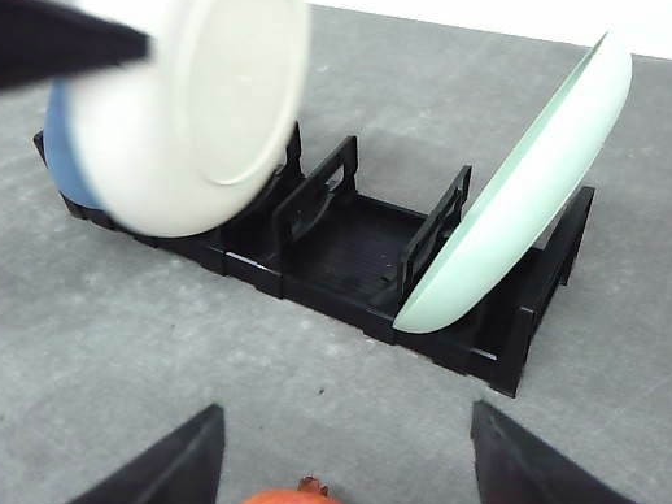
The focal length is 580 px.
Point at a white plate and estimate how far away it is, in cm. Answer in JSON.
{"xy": [546, 165], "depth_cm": 24.8}
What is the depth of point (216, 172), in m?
0.305
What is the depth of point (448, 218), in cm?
41.5
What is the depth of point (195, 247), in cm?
44.8
